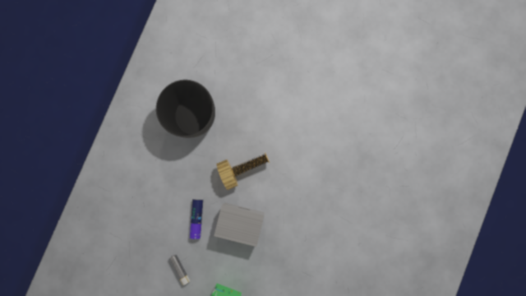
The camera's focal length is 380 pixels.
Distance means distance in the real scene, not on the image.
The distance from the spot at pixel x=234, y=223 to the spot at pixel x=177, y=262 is 125 millimetres.
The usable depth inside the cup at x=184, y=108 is 80 millimetres.
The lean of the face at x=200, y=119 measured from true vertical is 90°.
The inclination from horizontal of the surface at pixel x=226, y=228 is 0°.
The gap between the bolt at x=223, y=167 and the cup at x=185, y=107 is 53 millimetres.
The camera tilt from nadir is 4°.
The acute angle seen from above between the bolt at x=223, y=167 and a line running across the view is 23°.
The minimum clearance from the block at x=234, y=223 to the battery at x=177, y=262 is 77 millimetres.
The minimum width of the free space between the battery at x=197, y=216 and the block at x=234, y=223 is 27 millimetres.
